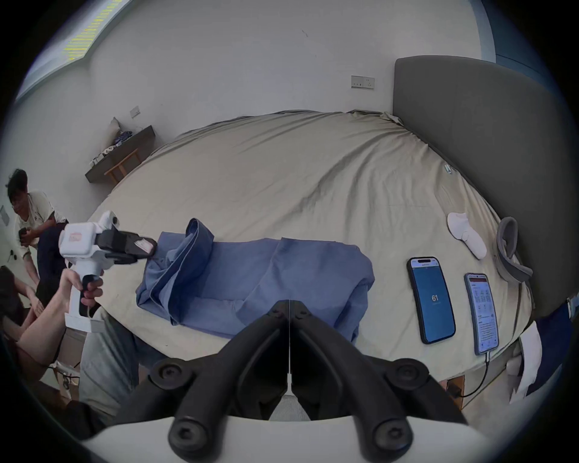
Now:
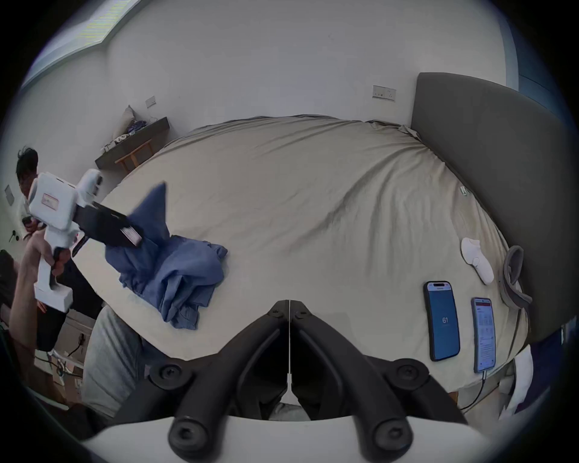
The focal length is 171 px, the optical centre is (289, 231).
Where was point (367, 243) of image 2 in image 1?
[342, 224]
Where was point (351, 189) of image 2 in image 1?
[327, 174]
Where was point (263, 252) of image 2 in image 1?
[238, 240]
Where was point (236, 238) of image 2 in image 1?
[214, 230]
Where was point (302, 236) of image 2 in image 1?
[277, 222]
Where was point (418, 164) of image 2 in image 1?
[399, 146]
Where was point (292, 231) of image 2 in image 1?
[267, 219]
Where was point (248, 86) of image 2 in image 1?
[228, 87]
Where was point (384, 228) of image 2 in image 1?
[361, 207]
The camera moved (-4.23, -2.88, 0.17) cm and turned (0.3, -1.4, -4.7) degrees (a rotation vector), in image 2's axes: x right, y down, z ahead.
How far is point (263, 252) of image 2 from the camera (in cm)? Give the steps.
Same point in image 1: (238, 240)
Lens distortion: small
Corrected for the turn = (238, 240) rotated by (-0.3, 1.4, 4.7) degrees = (242, 237)
Parallax in x = 242 − 263 = -21 px
Pixels from centre = 242 − 289 = -47 px
Depth = (focal length × move right − pixels from centre × move ahead) ÷ parallax = (171 × (-4.23) − (-47) × 0.17) ÷ (-21) = (-723.33 − (-7.99)) ÷ (-21) = -715.34 ÷ (-21) = 34.1 cm
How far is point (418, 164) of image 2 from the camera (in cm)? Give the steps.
Same point in image 1: (399, 146)
Lens distortion: too large to triangulate
Depth by eye ≈ 56.5 cm
